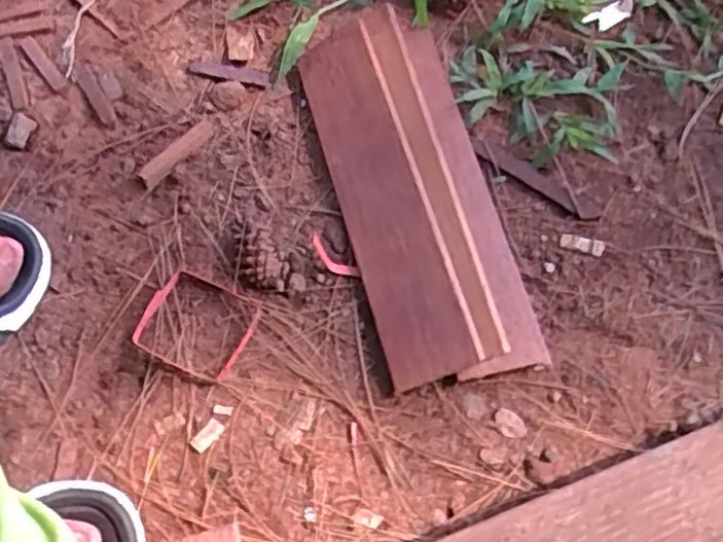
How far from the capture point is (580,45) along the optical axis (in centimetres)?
62.2

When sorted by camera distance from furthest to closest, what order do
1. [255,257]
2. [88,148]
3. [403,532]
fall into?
[88,148]
[255,257]
[403,532]

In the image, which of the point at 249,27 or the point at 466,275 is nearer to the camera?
the point at 466,275

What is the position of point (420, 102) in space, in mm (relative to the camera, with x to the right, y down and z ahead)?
(45, -131, 557)

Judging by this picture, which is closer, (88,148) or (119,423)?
(119,423)

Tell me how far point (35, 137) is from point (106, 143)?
0.197 ft

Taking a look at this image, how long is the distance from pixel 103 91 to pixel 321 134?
0.633 ft

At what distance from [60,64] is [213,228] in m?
0.214

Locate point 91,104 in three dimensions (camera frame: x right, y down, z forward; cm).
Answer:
(-22.8, -14.0, 59.2)

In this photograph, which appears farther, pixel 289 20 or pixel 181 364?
pixel 289 20

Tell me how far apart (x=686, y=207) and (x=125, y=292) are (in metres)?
0.429

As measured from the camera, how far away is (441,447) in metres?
0.489

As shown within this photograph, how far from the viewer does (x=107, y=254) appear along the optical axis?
53.6 cm

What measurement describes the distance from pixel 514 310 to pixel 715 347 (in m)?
0.146

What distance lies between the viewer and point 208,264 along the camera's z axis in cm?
52.6

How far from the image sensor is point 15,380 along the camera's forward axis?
19.45 inches

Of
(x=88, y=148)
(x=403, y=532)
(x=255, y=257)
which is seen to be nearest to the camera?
(x=403, y=532)

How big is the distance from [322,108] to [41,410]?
309 mm

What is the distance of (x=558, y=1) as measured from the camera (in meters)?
0.620

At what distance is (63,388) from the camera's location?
1.619ft

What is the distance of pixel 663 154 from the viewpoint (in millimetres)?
584

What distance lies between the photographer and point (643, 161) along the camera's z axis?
1.890 feet

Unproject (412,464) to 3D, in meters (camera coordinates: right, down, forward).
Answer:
(0.034, 0.128, 0.484)
